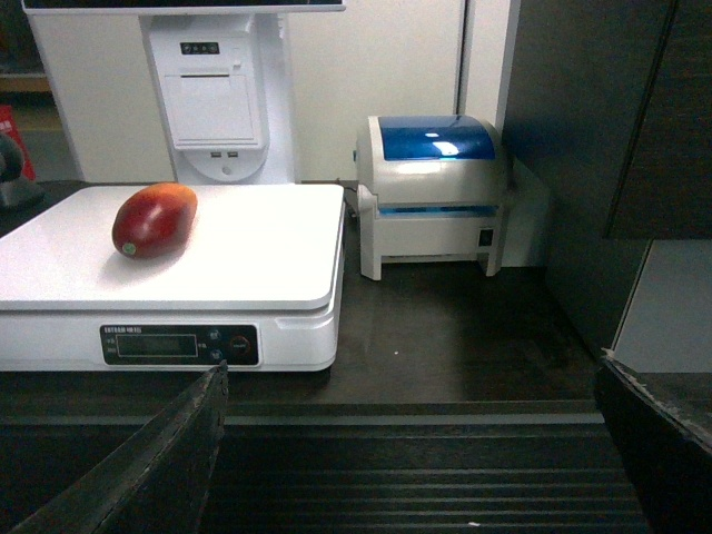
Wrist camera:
1. How far must I push the gripper forward so the fingertips line up with the mango?
Depth-wise, along the approach, the mango lies in front of the fingers by 28.2 cm.
2. Check: the mango lies to the left of the end effector? Write 1 for yes and 0 for no.
1
